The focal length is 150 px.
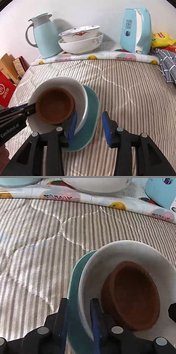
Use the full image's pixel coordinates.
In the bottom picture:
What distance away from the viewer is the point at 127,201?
0.290 metres

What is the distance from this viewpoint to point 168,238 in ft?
0.971

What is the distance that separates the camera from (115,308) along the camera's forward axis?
0.113 m

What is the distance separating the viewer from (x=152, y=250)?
0.494 feet

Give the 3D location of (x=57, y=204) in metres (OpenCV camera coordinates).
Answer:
(-0.060, -0.124, 0.270)

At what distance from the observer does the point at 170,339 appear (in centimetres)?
11.8

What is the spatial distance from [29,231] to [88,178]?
14.6 centimetres

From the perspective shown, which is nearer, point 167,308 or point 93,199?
point 167,308

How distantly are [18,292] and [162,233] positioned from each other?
1.028 feet

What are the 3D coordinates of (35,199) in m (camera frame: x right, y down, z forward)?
(-0.108, -0.138, 0.267)

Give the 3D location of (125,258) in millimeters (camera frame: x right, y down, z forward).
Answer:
(41, -8, 156)

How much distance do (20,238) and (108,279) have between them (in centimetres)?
16.4

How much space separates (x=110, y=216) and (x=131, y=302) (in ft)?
0.667

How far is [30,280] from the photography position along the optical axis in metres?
0.186

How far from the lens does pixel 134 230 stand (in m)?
0.281

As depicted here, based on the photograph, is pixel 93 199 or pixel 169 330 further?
pixel 93 199

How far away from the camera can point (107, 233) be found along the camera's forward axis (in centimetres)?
25.7

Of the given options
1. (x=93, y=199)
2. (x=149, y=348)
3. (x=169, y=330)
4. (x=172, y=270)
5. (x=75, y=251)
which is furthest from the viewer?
(x=93, y=199)

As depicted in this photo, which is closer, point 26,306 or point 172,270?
point 172,270

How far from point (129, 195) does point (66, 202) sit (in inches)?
7.31

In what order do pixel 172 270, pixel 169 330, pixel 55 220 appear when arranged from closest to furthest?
pixel 169 330
pixel 172 270
pixel 55 220

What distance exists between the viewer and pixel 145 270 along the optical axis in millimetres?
149

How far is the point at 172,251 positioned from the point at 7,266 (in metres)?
0.317
